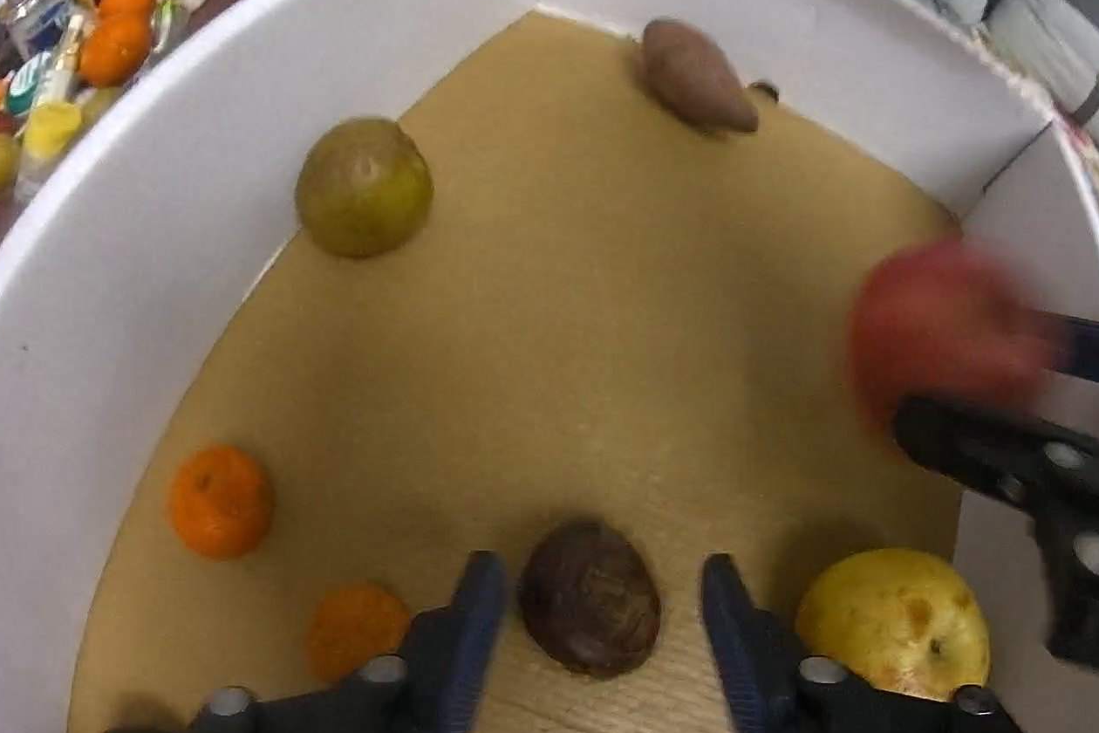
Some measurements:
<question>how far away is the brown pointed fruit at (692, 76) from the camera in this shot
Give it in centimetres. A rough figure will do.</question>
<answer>21 cm.</answer>
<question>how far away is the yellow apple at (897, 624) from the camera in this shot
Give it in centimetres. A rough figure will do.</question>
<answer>12 cm.</answer>
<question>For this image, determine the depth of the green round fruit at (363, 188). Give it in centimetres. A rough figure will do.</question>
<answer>14 cm.</answer>
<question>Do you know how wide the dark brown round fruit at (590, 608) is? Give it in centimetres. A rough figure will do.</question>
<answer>4 cm.</answer>
